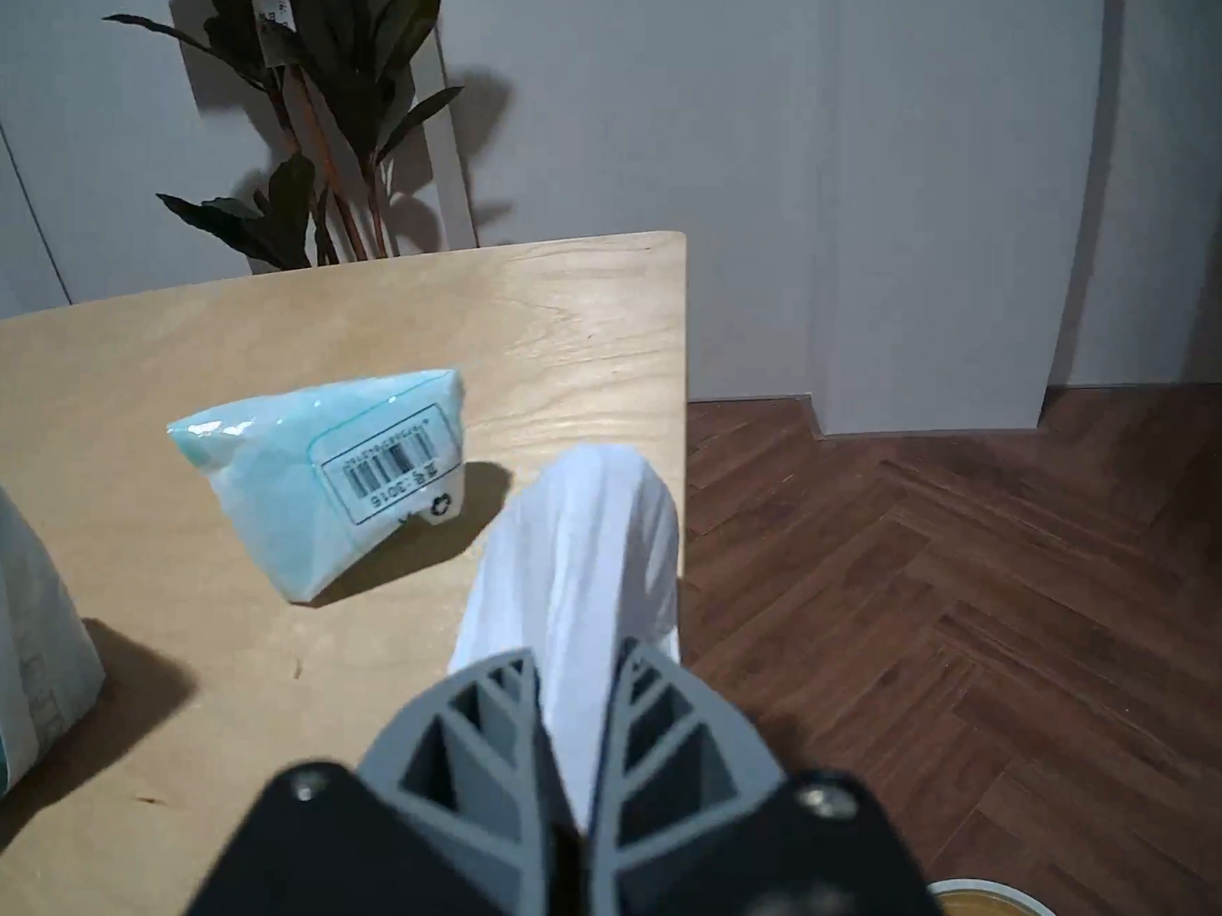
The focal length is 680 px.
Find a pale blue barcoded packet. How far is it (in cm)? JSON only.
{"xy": [320, 468], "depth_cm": 18.0}
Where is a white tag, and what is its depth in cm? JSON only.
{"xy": [270, 6], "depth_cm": 106.0}
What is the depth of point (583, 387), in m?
0.28
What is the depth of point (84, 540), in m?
0.23
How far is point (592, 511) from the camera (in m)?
0.12
